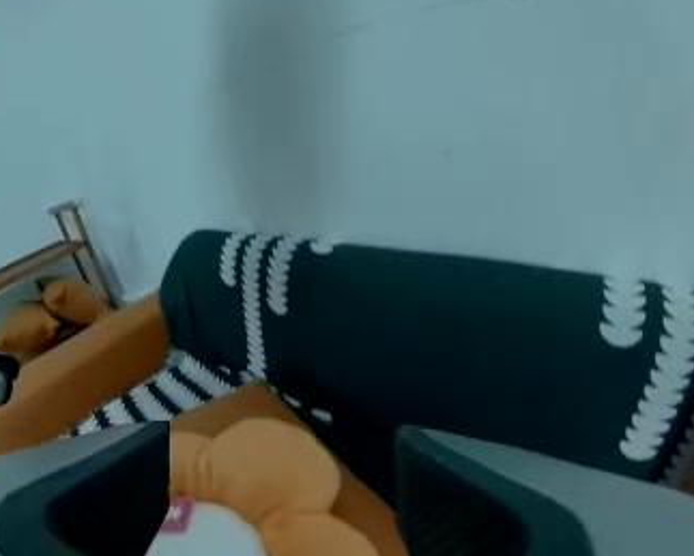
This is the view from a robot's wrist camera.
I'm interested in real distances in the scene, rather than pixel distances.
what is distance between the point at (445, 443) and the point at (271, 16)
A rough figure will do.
21 inches.
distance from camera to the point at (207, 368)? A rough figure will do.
26 inches.
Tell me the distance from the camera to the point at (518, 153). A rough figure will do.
13 inches.
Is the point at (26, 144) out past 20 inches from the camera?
Yes.
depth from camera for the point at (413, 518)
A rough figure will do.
3 inches.
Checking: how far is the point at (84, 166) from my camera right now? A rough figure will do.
35 inches.
